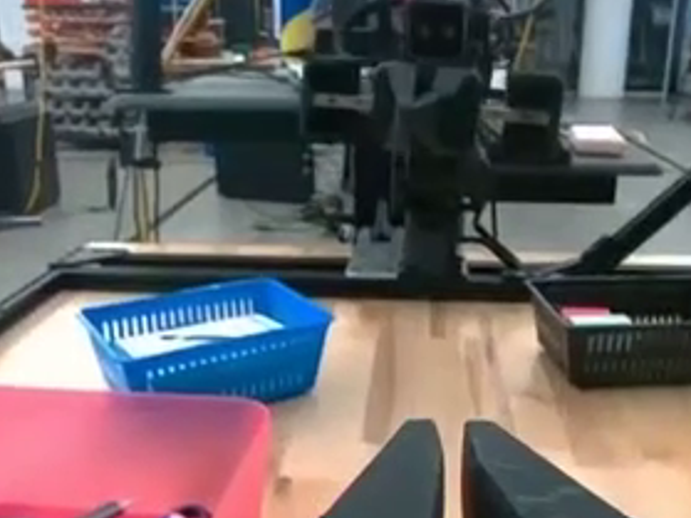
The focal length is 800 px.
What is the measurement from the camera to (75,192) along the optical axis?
13.155 feet

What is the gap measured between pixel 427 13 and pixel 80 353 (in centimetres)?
39.0

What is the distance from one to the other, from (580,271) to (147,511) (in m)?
0.51

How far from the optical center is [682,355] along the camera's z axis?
0.61 meters

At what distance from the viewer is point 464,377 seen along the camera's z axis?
625 millimetres

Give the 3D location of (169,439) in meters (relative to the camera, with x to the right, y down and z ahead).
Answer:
(-0.095, 0.098, 0.432)

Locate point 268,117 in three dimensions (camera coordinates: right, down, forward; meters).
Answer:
(-0.109, -0.202, 1.180)

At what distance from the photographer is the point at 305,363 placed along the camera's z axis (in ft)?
1.97

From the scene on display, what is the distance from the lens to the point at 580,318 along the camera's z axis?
0.67 meters

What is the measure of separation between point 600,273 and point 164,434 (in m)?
0.52

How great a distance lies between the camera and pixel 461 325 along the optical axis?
2.392 ft

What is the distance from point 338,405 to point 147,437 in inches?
7.17

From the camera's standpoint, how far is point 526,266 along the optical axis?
83.7 cm

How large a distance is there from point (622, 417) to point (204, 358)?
301 millimetres

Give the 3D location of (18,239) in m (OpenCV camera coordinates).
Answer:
(-1.342, -0.077, 3.367)

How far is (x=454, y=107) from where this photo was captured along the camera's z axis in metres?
0.66

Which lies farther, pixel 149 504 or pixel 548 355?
pixel 548 355

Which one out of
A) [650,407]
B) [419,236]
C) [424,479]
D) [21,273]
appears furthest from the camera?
[21,273]

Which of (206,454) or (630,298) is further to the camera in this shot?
(630,298)

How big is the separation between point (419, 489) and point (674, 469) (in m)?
0.48

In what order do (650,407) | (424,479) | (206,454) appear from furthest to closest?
1. (650,407)
2. (206,454)
3. (424,479)

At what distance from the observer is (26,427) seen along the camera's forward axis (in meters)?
0.44

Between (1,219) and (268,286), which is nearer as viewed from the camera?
(268,286)
